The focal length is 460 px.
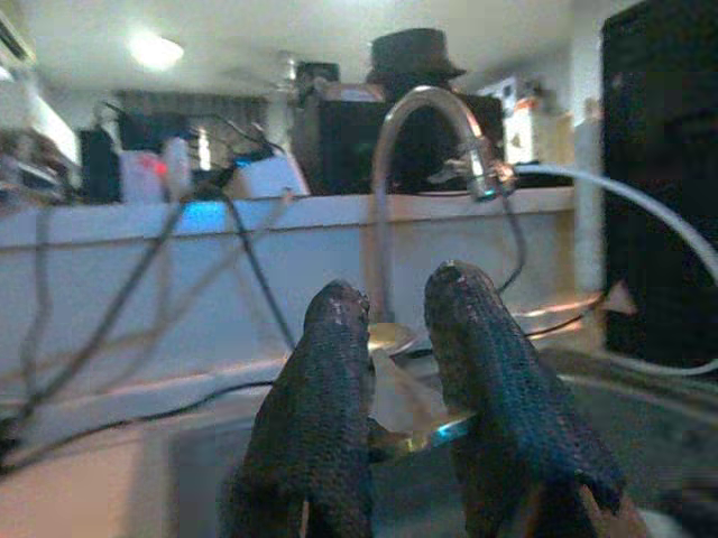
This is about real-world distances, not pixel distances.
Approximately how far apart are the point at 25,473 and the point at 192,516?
189 millimetres

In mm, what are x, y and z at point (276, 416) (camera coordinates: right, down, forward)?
(-12, 21, 65)

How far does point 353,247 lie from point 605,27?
0.421 metres

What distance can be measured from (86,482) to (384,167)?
0.428 m

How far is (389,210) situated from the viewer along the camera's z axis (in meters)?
0.579

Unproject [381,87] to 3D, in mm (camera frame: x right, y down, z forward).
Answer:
(30, -281, 702)

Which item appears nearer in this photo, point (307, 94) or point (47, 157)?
point (47, 157)

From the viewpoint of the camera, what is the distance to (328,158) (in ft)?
2.162

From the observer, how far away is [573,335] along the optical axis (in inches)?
27.61

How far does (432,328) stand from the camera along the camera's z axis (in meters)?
0.094

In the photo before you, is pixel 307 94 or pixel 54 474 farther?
pixel 307 94

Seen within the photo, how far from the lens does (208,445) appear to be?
0.440 metres

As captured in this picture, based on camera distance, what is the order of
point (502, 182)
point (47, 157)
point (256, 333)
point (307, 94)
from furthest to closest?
point (307, 94), point (256, 333), point (47, 157), point (502, 182)

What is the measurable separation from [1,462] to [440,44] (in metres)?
0.806

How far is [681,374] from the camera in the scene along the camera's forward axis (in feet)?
1.758

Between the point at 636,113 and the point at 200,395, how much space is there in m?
0.618

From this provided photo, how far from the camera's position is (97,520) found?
1.127 feet

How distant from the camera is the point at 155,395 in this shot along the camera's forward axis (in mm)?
501

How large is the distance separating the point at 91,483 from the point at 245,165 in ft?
1.093

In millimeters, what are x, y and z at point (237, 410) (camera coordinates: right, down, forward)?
(-140, 157, 506)

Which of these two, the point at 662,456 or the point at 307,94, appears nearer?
the point at 662,456

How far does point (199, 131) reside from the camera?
545 millimetres

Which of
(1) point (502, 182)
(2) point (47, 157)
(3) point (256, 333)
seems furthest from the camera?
(3) point (256, 333)
